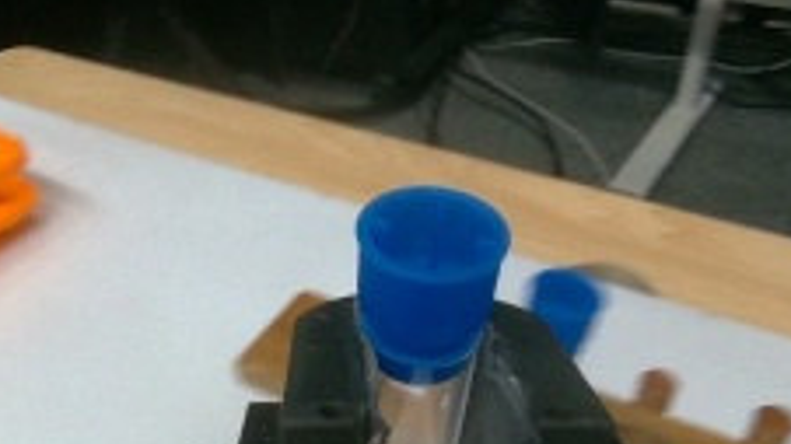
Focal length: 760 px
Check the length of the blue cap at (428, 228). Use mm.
19 millimeters
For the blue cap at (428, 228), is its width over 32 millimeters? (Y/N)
N
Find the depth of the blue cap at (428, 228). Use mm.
74 millimeters
